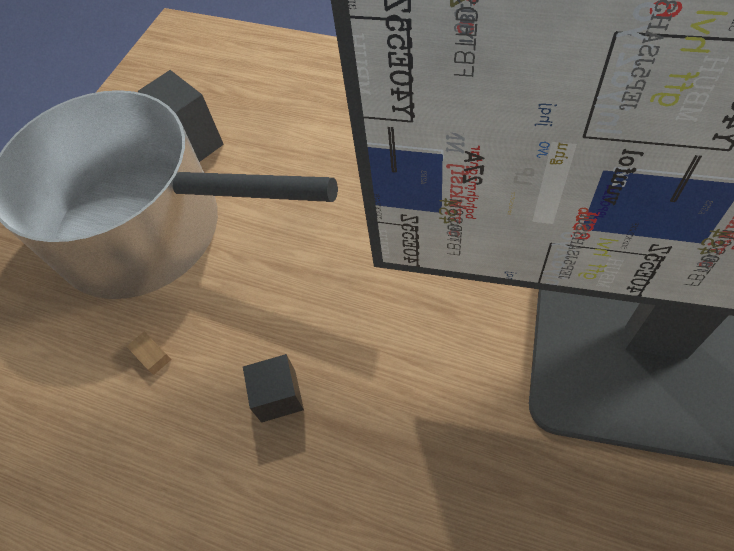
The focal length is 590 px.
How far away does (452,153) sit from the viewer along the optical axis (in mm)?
363

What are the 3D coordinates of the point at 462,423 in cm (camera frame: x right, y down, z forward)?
(8.8, 13.6, 54.0)

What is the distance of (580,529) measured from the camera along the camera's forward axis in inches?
19.09

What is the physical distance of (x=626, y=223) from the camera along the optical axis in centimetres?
38.3

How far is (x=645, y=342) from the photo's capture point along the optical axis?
0.53 m

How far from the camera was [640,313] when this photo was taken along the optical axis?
0.52 metres

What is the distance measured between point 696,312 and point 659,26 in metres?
0.28

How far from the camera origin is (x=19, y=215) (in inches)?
24.78

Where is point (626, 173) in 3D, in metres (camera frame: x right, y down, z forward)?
(0.152, -0.060, 0.345)

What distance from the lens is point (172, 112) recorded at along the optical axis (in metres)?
0.62

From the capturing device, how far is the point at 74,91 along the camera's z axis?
196.9cm

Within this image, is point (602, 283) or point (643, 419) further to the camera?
point (643, 419)

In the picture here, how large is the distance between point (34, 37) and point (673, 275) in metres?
2.39

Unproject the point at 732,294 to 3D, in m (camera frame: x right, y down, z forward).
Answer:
(0.265, 0.014, 0.424)

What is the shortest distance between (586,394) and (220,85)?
611mm

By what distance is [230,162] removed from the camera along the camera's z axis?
736 millimetres

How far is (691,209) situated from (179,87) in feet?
1.84

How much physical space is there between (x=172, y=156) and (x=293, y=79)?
201 mm

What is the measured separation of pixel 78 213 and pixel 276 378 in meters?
0.36
